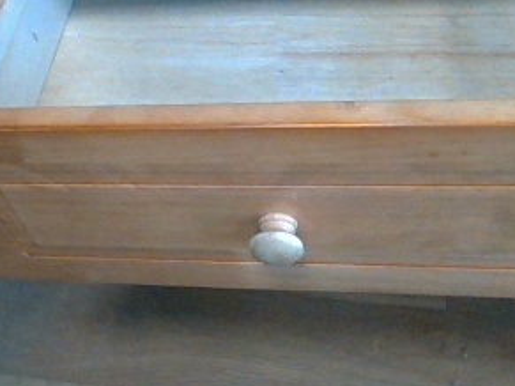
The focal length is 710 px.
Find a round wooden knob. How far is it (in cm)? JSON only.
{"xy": [276, 245], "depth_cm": 32.8}
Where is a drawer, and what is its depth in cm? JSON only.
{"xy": [422, 107], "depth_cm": 26.9}
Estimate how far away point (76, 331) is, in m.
0.693
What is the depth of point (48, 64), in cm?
47.4
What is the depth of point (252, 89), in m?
0.438
